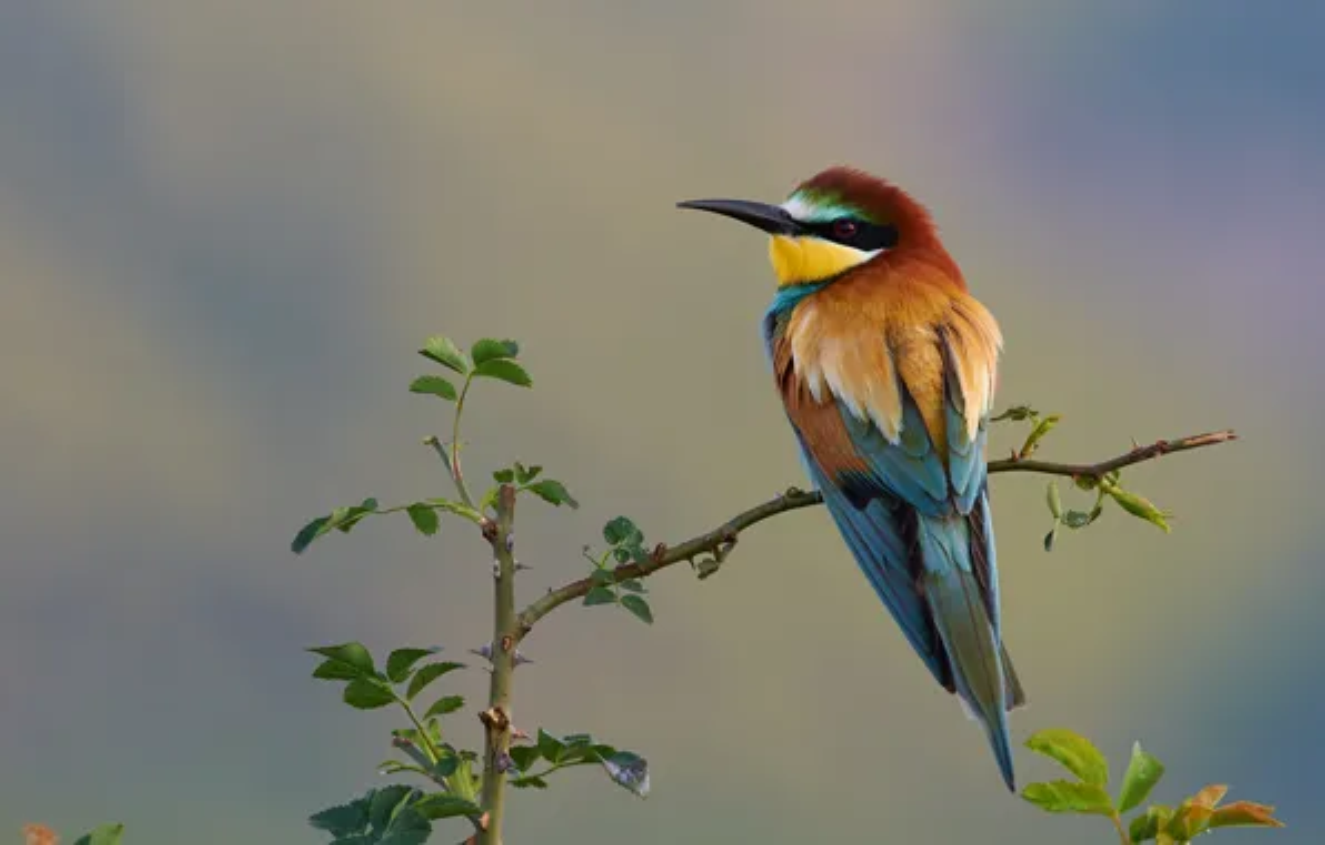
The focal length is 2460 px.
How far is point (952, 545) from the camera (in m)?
0.86
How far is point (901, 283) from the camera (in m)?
0.98
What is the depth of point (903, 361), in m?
0.92
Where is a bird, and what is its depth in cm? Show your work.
Location: (892, 414)
Edge pixels: (821, 174), (1008, 788)
Size in pixels = √((1008 − 821)² + (788 − 174)²) = 642 px
Real size ≈ 23.9 cm
Depth = focal length × real size / size in pixels = 2460 × 23.9 / 642 = 91.6 cm
